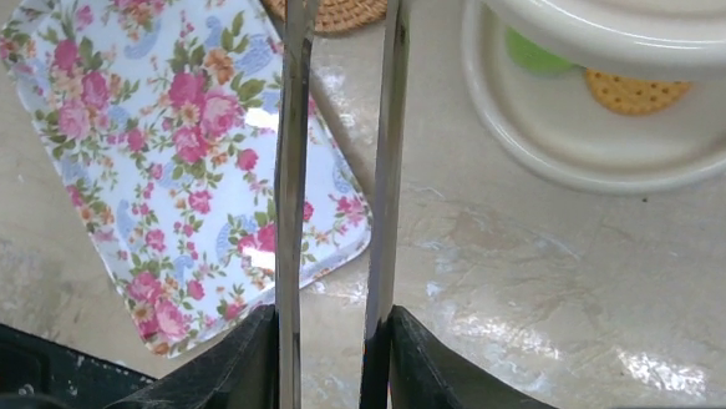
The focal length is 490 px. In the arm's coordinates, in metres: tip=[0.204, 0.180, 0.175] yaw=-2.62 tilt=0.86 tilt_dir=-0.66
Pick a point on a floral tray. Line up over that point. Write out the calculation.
Floral tray: pixel (141, 55)
Where the gripper would land: (441, 261)
Offset right in the picture ≈ -0.216 m
Offset up in the picture ≈ 0.142 m
Picture right, in the arm's axes = (cos(yaw), sin(yaw)) = (cos(-2.62), sin(-2.62)) = (-0.867, -0.498)
Picture up, in the arm's axes = (-sin(yaw), cos(yaw)) = (0.498, -0.867)
Move = offset right · picture right + offset up · picture up = -0.216 · (-0.867, -0.498) + 0.142 · (0.498, -0.867) = (0.258, -0.016) m
New position = tip + move = (0.204, 0.180) + (0.258, -0.016) = (0.462, 0.164) m
Distance to move = √(0.258² + (-0.016)²) = 0.258 m
Lined up to begin with (within 0.02 m)? 0.258 ≥ 0.02, so no
